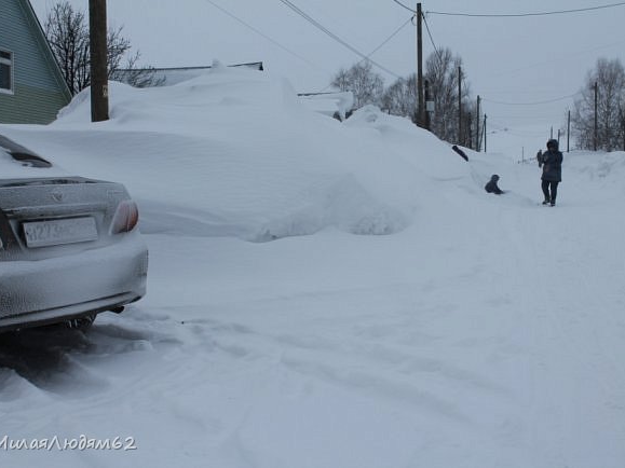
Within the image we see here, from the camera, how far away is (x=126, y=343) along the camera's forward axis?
351 cm

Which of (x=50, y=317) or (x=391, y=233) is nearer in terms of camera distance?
(x=50, y=317)

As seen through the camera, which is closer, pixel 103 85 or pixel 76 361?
pixel 76 361

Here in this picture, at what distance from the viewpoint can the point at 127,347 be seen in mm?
3421

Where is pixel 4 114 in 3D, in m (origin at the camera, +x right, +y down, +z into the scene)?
(-11.44, -4.44, 20.57)

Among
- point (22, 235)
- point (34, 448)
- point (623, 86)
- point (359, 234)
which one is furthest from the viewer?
point (623, 86)

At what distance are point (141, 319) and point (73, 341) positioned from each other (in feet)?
1.64

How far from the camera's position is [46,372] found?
311 cm

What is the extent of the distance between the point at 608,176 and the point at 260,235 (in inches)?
647

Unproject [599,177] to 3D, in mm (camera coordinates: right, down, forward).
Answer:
(10170, -2007, 18998)

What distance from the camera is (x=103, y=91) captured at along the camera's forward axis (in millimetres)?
7194

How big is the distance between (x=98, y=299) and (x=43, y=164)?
1.16 meters

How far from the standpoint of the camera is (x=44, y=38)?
72.7 feet

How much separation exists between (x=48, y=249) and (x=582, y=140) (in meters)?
78.1

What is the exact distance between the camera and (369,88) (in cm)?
6478

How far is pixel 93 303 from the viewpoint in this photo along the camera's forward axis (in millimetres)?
3020

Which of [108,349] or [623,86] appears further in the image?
[623,86]

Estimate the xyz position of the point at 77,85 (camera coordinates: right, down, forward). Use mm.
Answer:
(-12082, -7627, 28290)

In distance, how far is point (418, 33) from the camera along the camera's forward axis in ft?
75.3

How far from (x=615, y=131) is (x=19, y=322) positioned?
67.1 meters

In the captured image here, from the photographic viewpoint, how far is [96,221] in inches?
124

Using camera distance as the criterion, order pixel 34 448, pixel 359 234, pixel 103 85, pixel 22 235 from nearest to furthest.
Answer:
pixel 34 448, pixel 22 235, pixel 359 234, pixel 103 85

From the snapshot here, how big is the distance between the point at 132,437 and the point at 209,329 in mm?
1396
